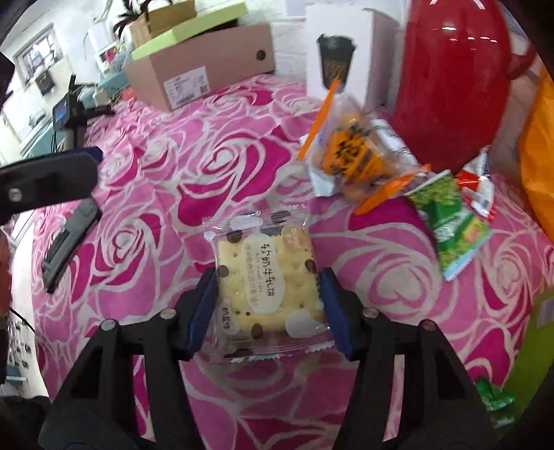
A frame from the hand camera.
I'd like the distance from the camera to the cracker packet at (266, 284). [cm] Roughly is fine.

11 cm

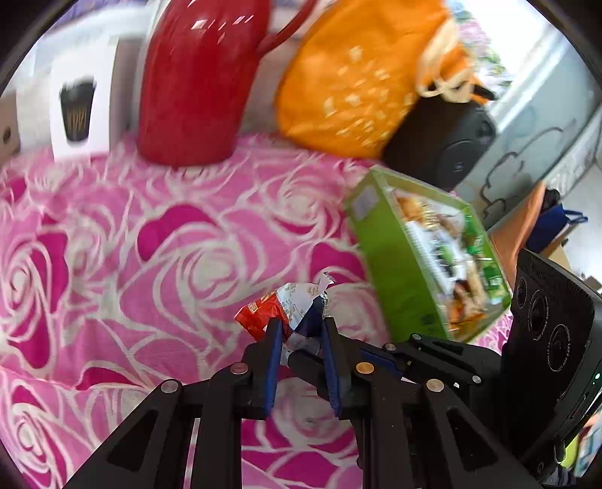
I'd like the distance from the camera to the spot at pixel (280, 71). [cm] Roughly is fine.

25 cm

